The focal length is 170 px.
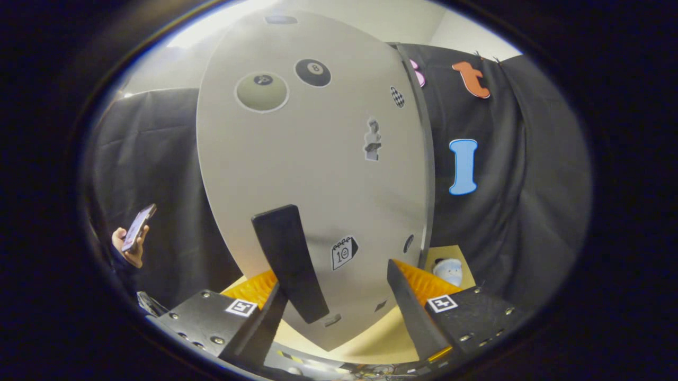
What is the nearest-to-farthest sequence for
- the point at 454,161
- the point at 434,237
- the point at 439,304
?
the point at 439,304
the point at 454,161
the point at 434,237

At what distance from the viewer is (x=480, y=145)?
616 mm

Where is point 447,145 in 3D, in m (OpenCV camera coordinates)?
(0.497, -0.284, 0.681)

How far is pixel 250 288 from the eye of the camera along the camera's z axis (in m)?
0.093

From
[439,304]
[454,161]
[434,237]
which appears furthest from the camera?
[434,237]

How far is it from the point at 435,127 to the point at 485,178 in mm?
400

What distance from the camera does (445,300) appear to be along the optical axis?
0.069m

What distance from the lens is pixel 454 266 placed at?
55.6 centimetres

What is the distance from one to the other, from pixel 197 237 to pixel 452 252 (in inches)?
52.38

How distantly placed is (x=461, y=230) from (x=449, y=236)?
3.14 inches

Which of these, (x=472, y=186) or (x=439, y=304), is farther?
(x=472, y=186)

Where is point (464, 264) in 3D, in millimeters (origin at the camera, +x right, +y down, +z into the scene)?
(590, 373, 632)

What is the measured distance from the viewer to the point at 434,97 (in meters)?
0.600

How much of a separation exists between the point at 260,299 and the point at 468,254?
47.52 inches

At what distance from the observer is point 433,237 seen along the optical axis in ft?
2.969

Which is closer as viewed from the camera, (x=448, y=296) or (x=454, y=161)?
(x=448, y=296)

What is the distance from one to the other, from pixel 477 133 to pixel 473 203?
41.9 cm

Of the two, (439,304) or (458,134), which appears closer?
(439,304)

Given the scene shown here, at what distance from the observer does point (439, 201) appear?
0.812 m

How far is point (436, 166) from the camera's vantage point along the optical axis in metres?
0.748

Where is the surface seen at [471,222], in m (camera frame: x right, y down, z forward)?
(0.727, 0.162, 0.776)

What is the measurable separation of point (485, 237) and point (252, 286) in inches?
45.83

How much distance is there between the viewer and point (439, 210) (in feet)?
2.721
